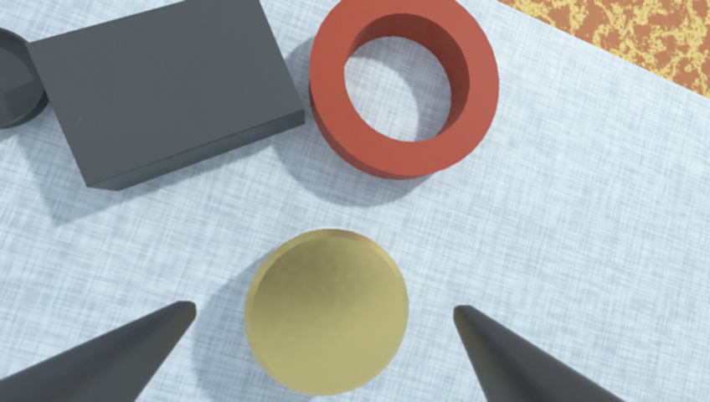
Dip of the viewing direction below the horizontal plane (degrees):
80
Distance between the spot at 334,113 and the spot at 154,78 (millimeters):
91
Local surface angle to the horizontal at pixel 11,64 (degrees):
0
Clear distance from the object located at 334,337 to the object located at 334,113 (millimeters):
38
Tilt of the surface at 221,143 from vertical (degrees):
1
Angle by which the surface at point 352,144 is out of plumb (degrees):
90
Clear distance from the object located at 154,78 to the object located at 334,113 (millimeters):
7
